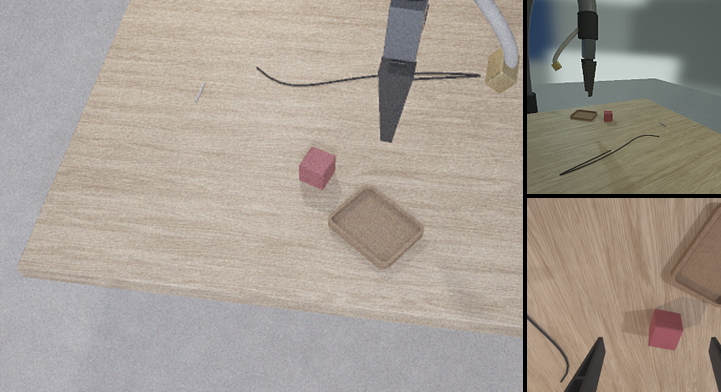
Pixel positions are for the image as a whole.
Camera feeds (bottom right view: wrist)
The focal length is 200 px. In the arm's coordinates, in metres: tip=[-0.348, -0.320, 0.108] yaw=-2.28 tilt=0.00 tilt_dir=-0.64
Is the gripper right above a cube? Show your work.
Cube: pixel (665, 329)
Where the gripper would land: (656, 265)
Offset right in the image ≈ 0.011 m
Offset up in the image ≈ -0.068 m
Image right, in the arm's axes = (cos(yaw), sin(yaw)) = (cos(-2.28), sin(-2.28)) = (-0.651, -0.759)
Image up, in the arm's axes = (-sin(yaw), cos(yaw)) = (0.759, -0.651)
Move = offset right * image right + offset up * image up = 0.011 * (-0.651, -0.759) + (-0.068) * (0.759, -0.651) = (-0.059, 0.036) m
Goal = tip + move = (-0.348, -0.320) + (-0.059, 0.036) = (-0.407, -0.284) m
Distance to move = sqrt((-0.059)^2 + 0.036^2) = 0.069 m
Lined up (within 0.02 m)? 0.069 >= 0.02, so no
